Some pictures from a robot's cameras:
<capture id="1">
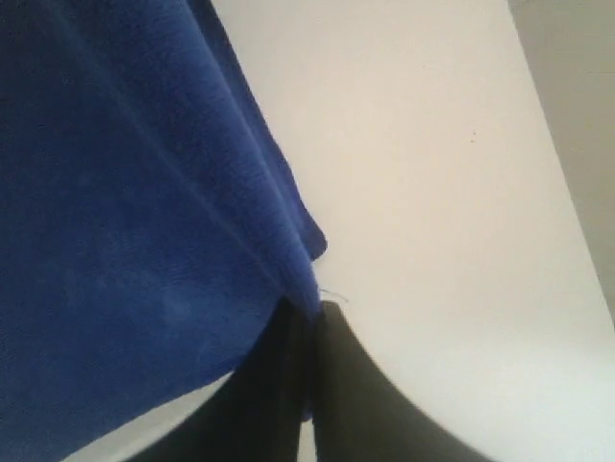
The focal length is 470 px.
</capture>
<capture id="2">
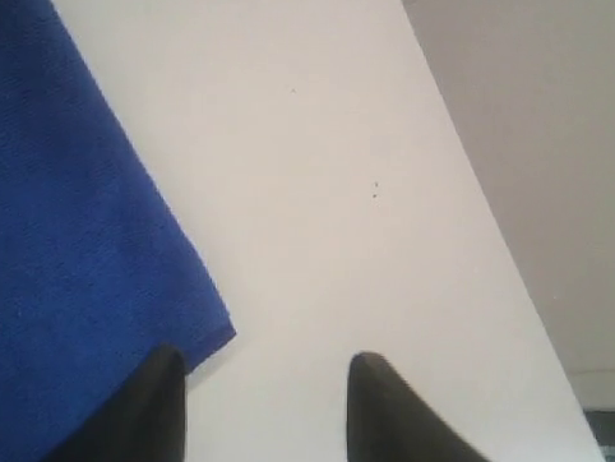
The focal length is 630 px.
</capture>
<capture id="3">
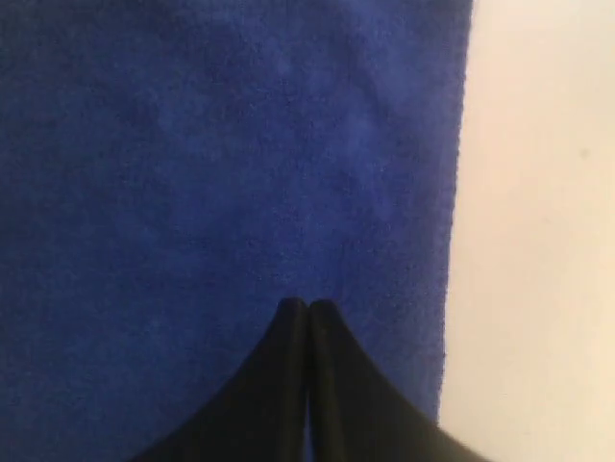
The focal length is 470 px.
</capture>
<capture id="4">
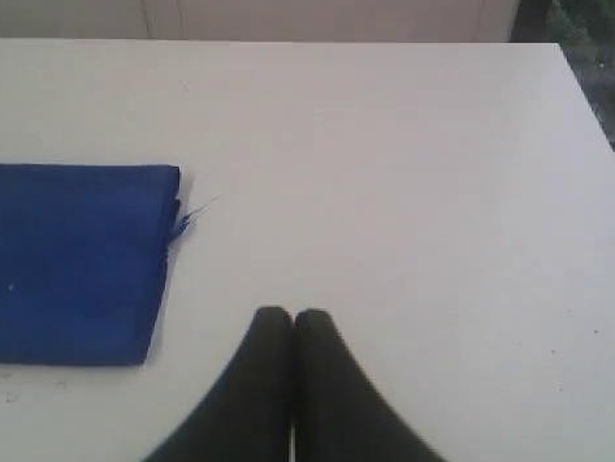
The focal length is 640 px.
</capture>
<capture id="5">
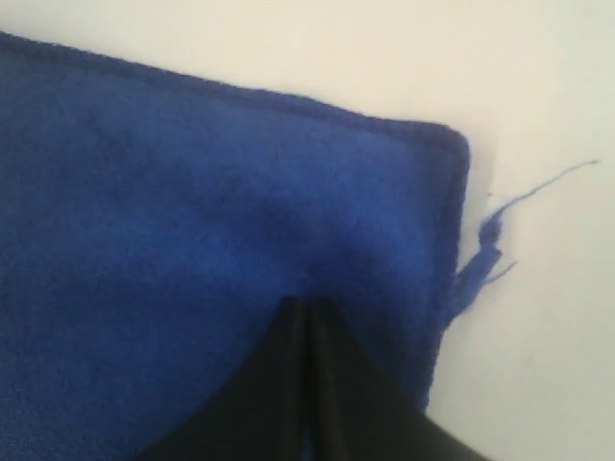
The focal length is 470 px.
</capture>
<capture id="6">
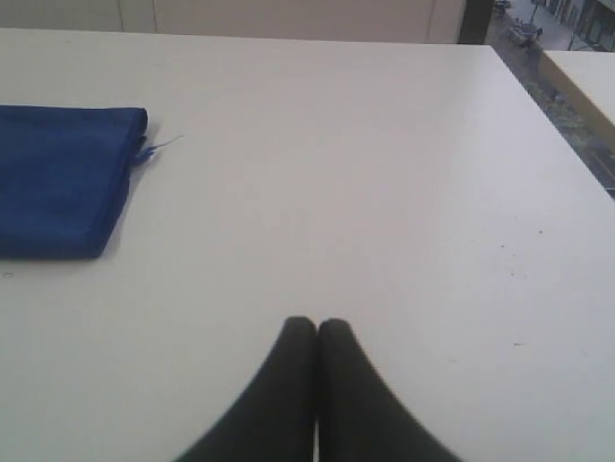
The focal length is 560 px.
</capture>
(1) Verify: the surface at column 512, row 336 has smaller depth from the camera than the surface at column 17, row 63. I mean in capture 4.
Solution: yep
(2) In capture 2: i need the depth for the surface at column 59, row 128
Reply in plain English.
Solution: 17.8 centimetres, roughly.
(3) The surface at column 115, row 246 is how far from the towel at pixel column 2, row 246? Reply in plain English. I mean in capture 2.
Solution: approx 3.3 centimetres
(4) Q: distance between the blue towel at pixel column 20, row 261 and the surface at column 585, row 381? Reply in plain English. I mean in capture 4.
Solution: 39.7 centimetres or so.
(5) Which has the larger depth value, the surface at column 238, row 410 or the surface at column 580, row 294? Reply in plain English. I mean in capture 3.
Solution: The surface at column 580, row 294, by depth.
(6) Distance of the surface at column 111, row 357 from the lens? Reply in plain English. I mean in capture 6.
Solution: Its depth is about 30.4 centimetres.
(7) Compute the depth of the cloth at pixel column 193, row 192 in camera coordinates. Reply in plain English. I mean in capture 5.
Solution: Its depth is about 12.5 centimetres.
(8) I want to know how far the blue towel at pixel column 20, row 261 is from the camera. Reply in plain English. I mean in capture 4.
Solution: 46.9 centimetres or so.
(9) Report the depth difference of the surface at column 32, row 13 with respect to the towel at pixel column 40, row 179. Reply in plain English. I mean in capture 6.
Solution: Around 43.2 centimetres deeper.
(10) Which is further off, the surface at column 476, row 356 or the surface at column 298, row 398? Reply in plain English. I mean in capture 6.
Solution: The surface at column 476, row 356, I'd say.
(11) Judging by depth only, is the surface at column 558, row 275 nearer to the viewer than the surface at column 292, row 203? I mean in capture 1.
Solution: nope
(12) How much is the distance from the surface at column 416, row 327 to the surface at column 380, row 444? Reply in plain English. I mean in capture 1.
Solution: 24.0 centimetres
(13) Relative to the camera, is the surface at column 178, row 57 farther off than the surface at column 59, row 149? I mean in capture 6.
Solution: yep
